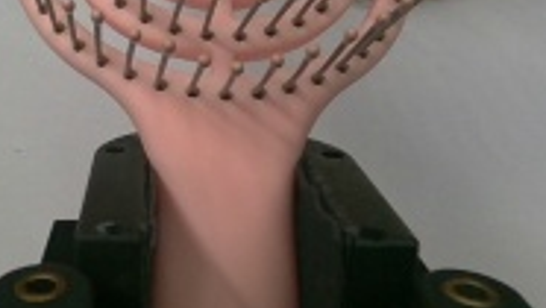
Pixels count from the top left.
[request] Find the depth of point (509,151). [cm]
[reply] around 22.5 centimetres
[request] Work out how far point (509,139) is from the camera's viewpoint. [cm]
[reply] around 22.8 centimetres
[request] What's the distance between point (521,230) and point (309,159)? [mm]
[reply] around 136 millimetres
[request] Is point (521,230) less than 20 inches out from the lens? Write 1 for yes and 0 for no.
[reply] 1
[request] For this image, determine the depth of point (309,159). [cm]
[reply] around 9.5 centimetres
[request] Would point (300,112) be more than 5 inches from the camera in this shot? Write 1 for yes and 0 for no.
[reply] 0
